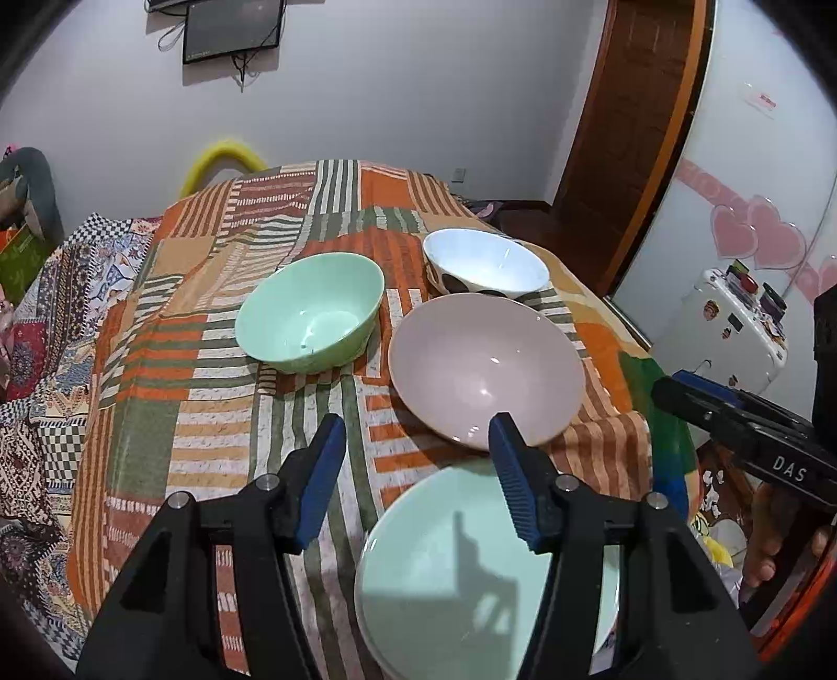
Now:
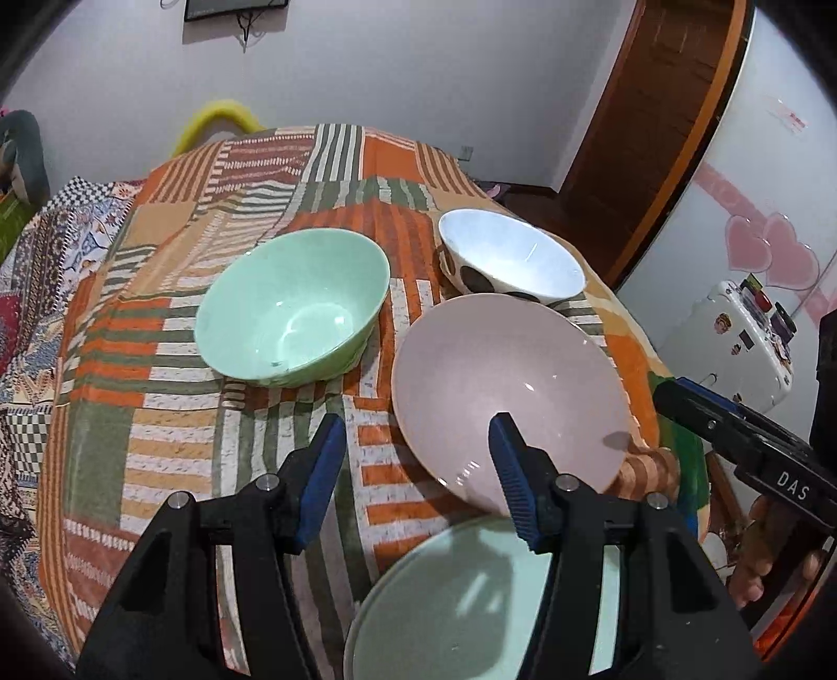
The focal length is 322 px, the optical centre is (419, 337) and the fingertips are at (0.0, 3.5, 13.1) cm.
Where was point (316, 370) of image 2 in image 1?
[332, 354]
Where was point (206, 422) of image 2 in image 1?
[244, 406]
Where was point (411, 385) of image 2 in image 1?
[406, 365]
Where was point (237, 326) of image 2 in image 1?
[267, 331]
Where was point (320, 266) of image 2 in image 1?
[329, 283]
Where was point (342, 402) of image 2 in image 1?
[353, 380]
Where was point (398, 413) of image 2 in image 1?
[396, 387]
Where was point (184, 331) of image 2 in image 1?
[221, 340]
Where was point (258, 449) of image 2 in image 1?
[287, 422]
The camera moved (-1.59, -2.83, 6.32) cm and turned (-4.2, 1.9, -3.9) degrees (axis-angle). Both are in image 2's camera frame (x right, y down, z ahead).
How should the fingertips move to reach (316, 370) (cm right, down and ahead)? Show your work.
Same point in image 1: (332, 354)
Lens distortion: small
Without the rotation = (332, 354) rotated by (4.2, -1.9, 3.9) degrees = (320, 324)
Disparity in y = 324 - 370 = -46 px
Pixels from centre = 324 - 337 = -13 px
Depth = (focal length × move down - pixels from centre × move ahead) / disparity = (322 × (-2.83) - (-13) × 6.32) / (-46) = (-911.26 - (-82.16)) / (-46) = -829.1 / (-46) = 18.0 cm
Right of the camera ≈ -6.0 cm
Down from the camera ≈ 1.9 cm
From the fingertips = (right, down, depth) - fingertips = (-6.0, 1.9, 18.0) - (0.0, 3.5, 13.1) = (-6.0, -1.6, 4.9) cm
Would the fingertips close on that exact spot? no
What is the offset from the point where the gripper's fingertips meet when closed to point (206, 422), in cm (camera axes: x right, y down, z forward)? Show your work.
Same point in image 1: (244, 406)
Lens distortion: too large to triangulate
Depth ≈ 18.4 cm
Right of the camera ≈ -14.9 cm
Down from the camera ≈ 6.0 cm
From the fingertips = (right, down, depth) - fingertips = (-14.9, 6.0, 18.4) - (0.0, 3.5, 13.1) = (-14.9, 2.5, 5.3) cm
Would the fingertips close on that exact spot? no
